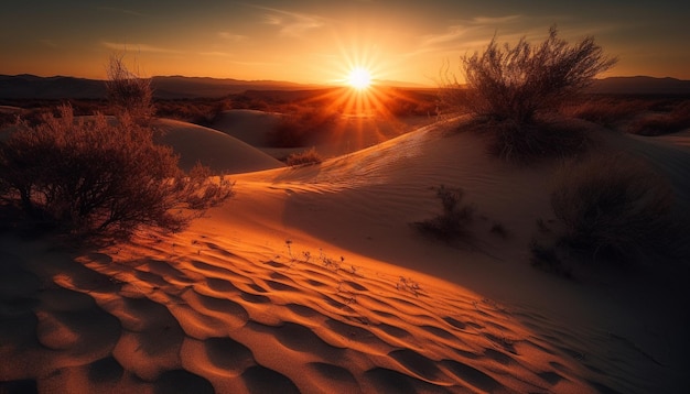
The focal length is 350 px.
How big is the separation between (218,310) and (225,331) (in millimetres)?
254

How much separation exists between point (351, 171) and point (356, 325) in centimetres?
676

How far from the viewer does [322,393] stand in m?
1.75

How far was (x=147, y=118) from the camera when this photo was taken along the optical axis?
14609mm

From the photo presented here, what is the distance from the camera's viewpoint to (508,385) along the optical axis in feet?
7.26

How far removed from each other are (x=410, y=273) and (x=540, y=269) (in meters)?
2.09

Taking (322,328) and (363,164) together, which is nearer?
(322,328)

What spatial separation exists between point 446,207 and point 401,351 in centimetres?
400

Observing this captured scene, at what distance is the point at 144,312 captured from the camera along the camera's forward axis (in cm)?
216

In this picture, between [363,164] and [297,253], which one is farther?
[363,164]

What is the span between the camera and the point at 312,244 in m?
4.95

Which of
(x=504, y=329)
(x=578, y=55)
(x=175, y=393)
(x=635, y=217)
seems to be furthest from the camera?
(x=578, y=55)

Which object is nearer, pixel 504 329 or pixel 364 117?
pixel 504 329

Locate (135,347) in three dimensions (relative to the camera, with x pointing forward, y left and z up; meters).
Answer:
(1.85, 1.10, -0.79)

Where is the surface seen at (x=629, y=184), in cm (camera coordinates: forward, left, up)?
(534, -432, 19)

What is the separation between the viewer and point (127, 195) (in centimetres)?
326

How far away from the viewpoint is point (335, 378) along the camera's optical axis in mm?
1889

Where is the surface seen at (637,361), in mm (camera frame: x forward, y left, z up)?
(3242, -2694, -1517)

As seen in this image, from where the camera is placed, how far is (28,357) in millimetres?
1681

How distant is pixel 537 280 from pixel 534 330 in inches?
71.0

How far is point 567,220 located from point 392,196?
116 inches

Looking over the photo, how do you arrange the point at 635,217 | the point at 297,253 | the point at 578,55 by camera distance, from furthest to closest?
the point at 578,55
the point at 635,217
the point at 297,253

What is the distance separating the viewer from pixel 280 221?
5.72 meters
